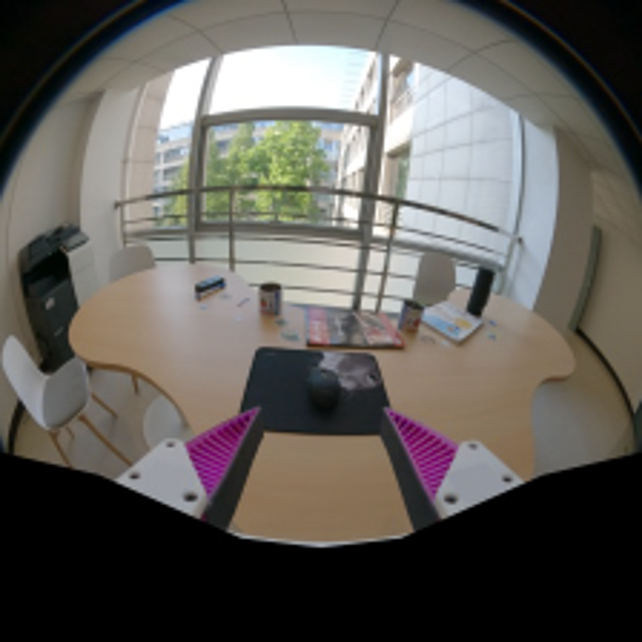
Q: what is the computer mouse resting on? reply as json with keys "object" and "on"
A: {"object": "computer mouse", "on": "black mouse mat"}
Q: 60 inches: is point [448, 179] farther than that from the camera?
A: yes
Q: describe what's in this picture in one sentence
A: a gripper with pink ribbed fingers faces a curvy wooden table holding a mouse on a black mat, a couple of cans or cups and some magazines or books, with a big window and a green tree behind.
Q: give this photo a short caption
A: gripper over a desk by the window
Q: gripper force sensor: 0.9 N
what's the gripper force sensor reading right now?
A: 0.9 N
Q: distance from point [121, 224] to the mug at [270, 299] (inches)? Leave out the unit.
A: 91.0
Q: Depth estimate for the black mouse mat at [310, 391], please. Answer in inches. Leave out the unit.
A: 18.6
